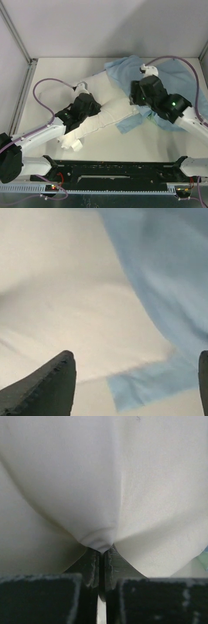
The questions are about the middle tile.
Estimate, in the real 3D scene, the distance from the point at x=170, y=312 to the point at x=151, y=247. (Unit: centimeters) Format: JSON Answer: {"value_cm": 5.2}
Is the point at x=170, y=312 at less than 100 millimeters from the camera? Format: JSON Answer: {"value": false}
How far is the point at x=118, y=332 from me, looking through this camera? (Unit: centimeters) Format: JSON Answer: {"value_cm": 28.1}
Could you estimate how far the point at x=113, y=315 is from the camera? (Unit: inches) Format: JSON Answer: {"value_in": 10.8}
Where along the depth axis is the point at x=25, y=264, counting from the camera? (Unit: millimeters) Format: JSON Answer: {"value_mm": 264}
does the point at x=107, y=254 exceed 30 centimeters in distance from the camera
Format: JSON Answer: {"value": false}
